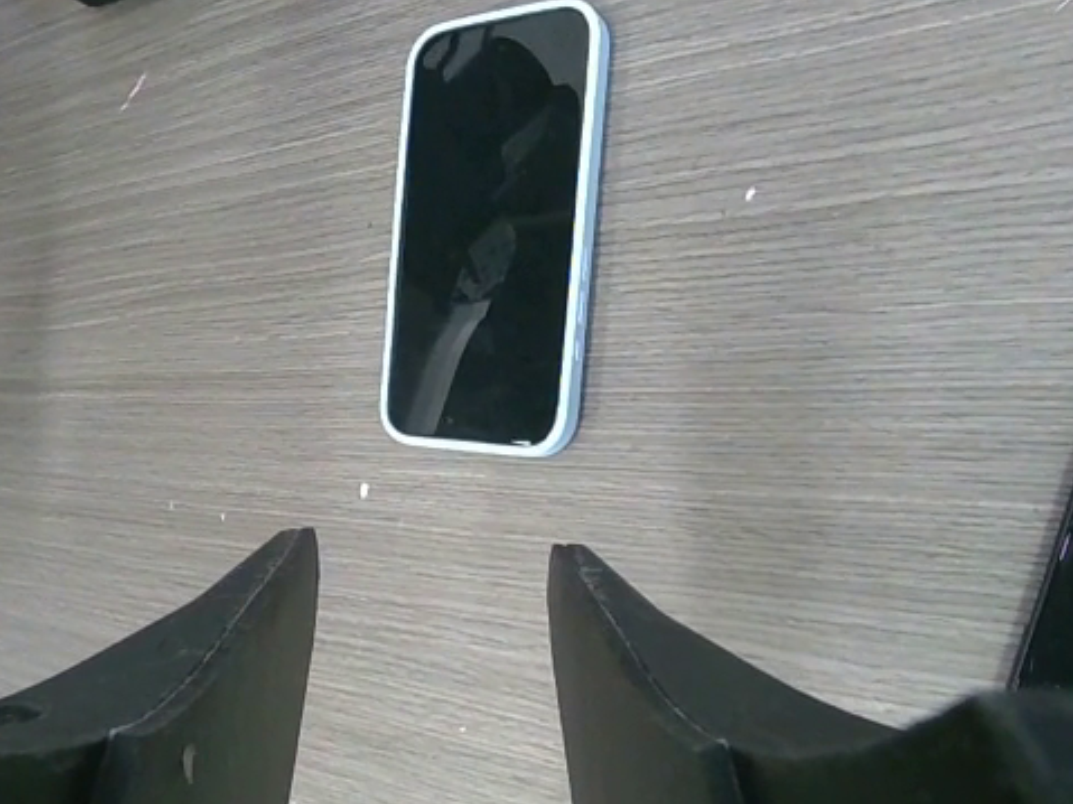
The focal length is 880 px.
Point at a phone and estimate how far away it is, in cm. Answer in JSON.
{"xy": [498, 173], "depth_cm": 29.8}
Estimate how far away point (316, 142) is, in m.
0.358
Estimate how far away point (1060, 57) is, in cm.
22.0
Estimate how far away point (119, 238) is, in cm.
42.7
